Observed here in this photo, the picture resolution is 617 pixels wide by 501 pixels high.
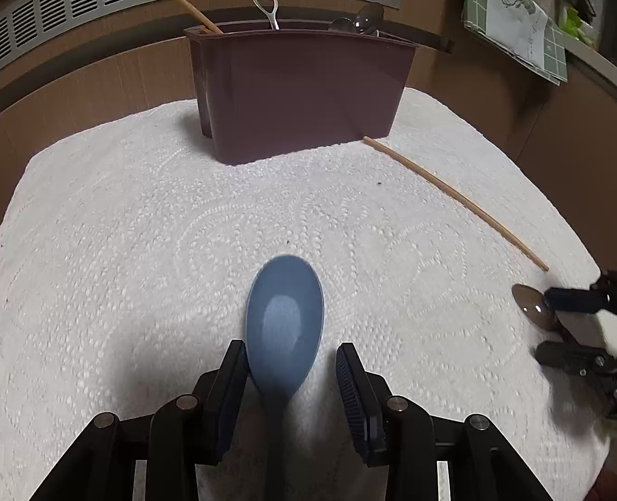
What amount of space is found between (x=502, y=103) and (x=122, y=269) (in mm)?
836

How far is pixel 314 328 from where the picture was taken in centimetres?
12.1

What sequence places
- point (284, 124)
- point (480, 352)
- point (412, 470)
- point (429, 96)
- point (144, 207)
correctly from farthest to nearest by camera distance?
point (429, 96)
point (284, 124)
point (144, 207)
point (480, 352)
point (412, 470)

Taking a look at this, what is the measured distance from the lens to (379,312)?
0.142m

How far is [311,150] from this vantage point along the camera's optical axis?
9.09 inches

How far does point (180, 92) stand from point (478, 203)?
347 mm

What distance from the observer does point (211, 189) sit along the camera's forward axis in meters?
0.188

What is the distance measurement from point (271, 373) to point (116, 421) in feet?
0.211

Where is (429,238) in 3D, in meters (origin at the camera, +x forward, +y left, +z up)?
(0.182, -0.083, 0.009)

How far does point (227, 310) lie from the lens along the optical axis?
133 millimetres

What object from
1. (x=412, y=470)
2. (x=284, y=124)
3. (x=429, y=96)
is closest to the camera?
(x=412, y=470)

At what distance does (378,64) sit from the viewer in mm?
192

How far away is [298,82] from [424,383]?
0.203 meters

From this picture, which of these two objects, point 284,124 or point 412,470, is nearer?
point 412,470

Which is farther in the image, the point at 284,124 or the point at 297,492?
the point at 284,124

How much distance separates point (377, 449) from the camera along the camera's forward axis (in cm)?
6.2

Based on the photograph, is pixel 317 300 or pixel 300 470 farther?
pixel 317 300

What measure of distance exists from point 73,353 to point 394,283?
0.182 metres

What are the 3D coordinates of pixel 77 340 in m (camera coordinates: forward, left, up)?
(0.107, 0.122, -0.045)

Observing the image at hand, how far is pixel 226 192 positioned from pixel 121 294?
0.097m

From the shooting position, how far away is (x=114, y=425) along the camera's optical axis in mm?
54

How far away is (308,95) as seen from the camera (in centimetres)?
19.0

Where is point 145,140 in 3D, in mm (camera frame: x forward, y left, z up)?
(226, 154, 110)
